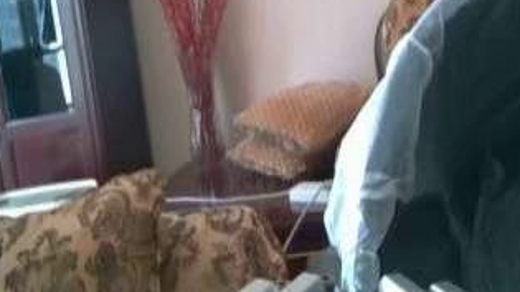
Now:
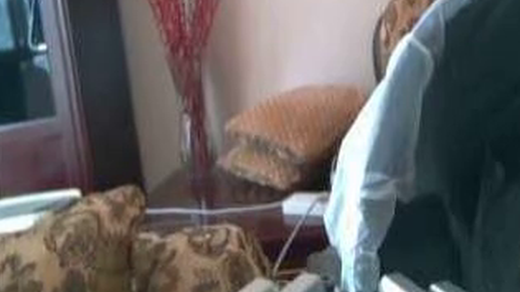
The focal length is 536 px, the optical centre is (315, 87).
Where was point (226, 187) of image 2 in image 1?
[235, 177]
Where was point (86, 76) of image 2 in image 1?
[101, 72]
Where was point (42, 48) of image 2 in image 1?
[53, 46]
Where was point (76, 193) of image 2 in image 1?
[92, 183]
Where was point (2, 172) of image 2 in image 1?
[21, 163]
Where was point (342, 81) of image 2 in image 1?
[345, 77]
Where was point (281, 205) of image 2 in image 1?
[288, 193]
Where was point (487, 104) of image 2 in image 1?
moved
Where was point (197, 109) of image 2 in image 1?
[206, 104]
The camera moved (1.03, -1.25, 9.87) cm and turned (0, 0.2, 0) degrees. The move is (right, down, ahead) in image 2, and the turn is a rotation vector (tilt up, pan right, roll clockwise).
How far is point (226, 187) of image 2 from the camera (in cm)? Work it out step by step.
In image 1: (235, 177)
Lens distortion: small, but non-square pixels can throw off triangulation
Depth by eye ≈ 195.3 cm
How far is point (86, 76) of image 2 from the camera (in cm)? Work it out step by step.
In image 1: (101, 72)
Lens distortion: small
Without the rotation = (101, 72) rotated by (0, -0.2, 0) degrees = (99, 72)
Disparity in x = 99 - 86 = 13 px
Pixels from centre = 99 - 315 = -216 px
Depth = (focal length · move right - pixels from centre · move ahead) / disparity = (536 · 1.03 - (-216) · 9.87) / 13 = (552.08 - (-2131.92)) / 13 = 2684 / 13 = 206.5 cm
